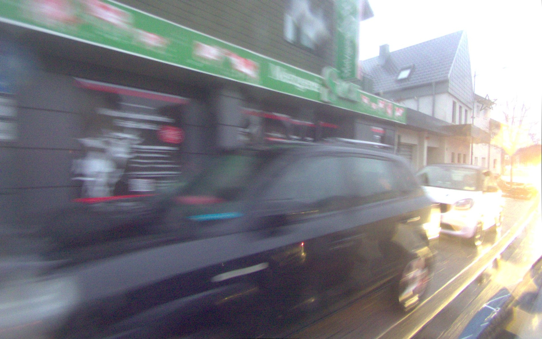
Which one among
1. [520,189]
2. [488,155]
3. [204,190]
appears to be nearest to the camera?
[204,190]

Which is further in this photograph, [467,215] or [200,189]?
[467,215]

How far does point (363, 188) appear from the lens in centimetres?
332

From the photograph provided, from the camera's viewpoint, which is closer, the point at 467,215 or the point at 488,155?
the point at 467,215

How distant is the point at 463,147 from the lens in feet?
61.9

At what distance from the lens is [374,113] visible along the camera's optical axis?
919cm

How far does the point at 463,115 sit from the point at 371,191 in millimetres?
20008

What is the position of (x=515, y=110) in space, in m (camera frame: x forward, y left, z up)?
(14.33, -12.67, 2.77)

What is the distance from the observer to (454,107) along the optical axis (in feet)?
55.2

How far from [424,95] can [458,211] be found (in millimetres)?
13871

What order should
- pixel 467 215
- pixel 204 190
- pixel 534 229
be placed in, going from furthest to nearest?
pixel 534 229 → pixel 467 215 → pixel 204 190

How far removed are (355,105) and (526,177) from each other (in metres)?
14.7

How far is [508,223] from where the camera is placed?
7314mm

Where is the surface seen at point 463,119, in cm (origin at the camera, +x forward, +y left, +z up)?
(1887, -1321, 301)

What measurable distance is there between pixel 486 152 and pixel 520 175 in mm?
16596

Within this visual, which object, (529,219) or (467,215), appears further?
(529,219)

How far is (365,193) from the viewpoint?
130 inches

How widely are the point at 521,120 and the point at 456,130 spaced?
9.09ft

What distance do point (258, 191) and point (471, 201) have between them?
4.68 meters

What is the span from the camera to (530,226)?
7.40 meters

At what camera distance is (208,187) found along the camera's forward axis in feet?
9.93

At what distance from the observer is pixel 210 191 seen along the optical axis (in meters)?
3.08

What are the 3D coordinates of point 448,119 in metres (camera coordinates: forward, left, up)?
(16.05, -10.36, 2.60)
